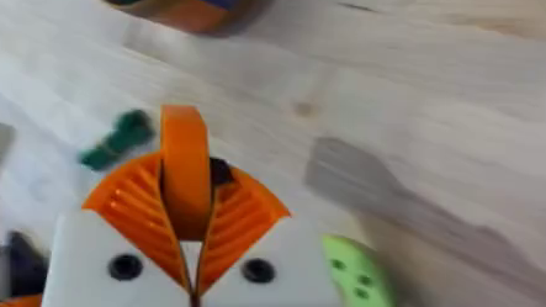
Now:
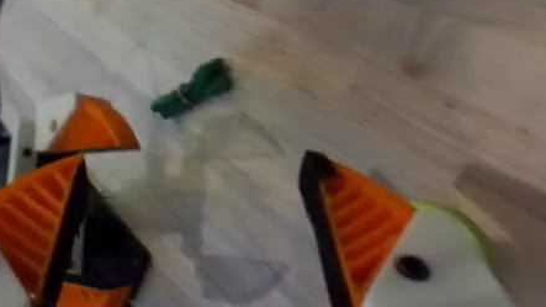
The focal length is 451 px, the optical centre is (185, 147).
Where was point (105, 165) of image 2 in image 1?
[37, 223]
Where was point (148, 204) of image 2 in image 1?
hidden
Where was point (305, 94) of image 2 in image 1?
[214, 138]
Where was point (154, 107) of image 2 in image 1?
[82, 160]
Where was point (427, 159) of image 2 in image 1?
[322, 191]
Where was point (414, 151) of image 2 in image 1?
[311, 184]
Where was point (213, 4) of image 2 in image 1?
[130, 59]
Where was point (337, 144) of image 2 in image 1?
hidden
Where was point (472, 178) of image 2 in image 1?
[361, 205]
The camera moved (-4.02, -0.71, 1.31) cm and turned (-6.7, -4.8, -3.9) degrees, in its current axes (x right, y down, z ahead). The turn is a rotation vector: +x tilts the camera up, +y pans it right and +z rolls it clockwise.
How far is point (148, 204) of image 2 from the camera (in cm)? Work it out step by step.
Same point in image 1: hidden, so can't triangulate
Depth ≈ 52.4 cm
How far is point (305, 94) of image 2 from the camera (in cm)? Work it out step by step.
Same point in image 1: (214, 138)
Lens distortion: small
With the camera's turn undone = (214, 138) rotated by (6.7, 4.8, 3.9) degrees = (255, 88)
Shift in x = 255 - 305 = -50 px
Pixels from centre = 255 - 185 = 70 px
Depth = (focal length × move right - pixels from centre × move ahead) / shift = (451 × (-4.02) - 70 × 1.31) / (-50) = (-1813.02 - 91.7) / (-50) = -1904.72 / (-50) = 38.1 cm
